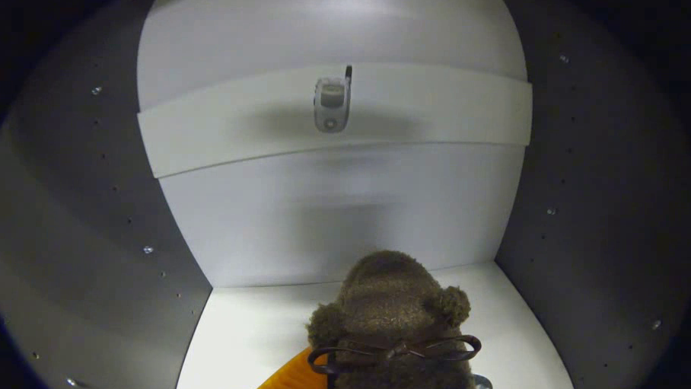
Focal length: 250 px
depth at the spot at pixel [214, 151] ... 17 centimetres
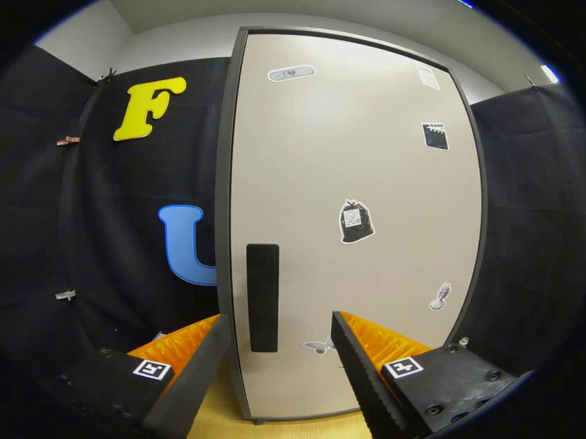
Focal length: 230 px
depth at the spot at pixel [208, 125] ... 63 centimetres
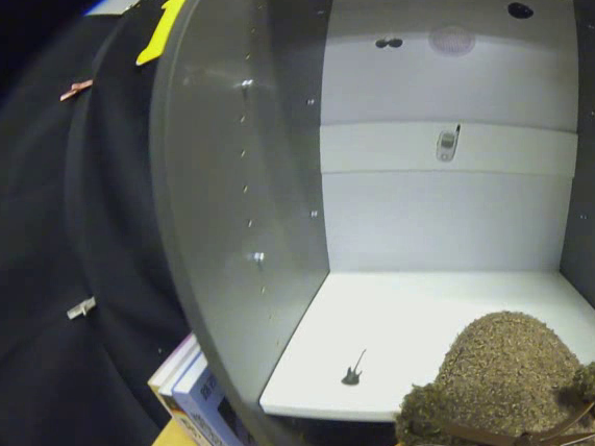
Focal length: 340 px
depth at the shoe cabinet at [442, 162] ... 41 centimetres
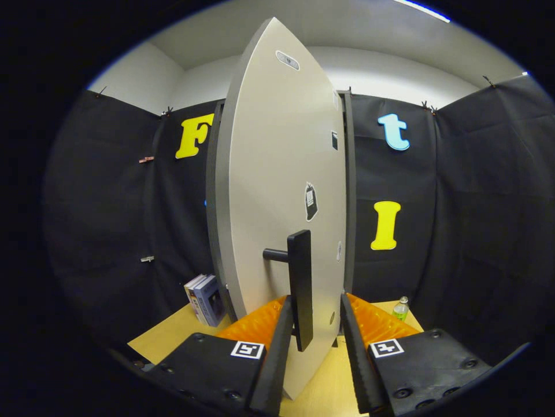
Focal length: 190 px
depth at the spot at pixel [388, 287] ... 91 centimetres
